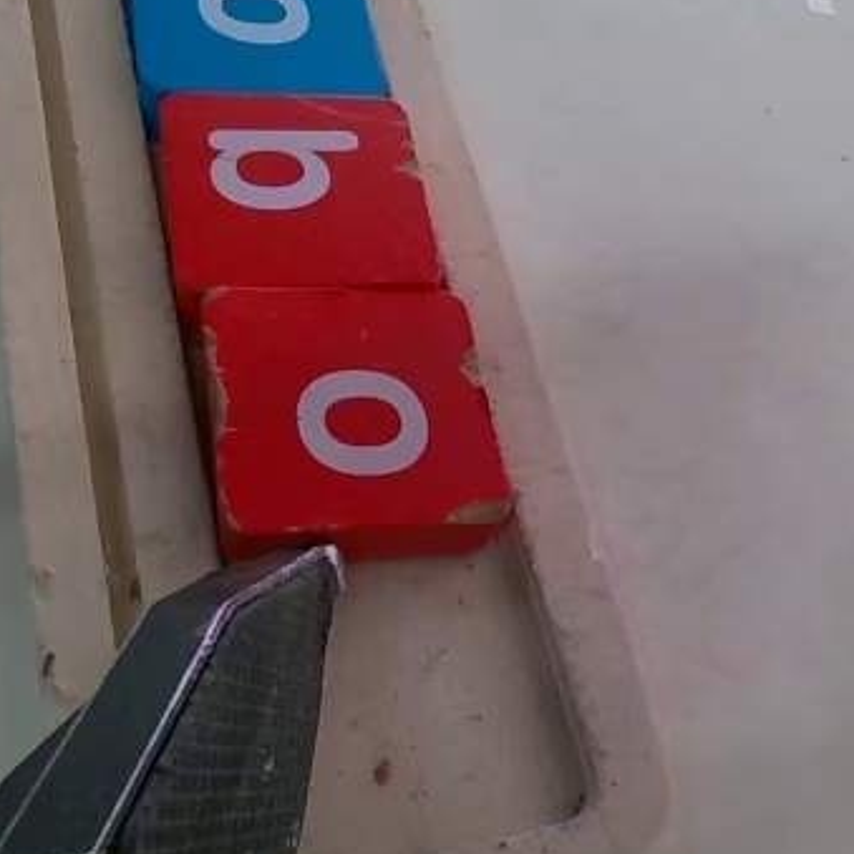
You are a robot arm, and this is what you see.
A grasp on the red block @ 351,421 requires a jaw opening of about 31 mm.
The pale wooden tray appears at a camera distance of 109 mm.
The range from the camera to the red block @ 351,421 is 111 mm.
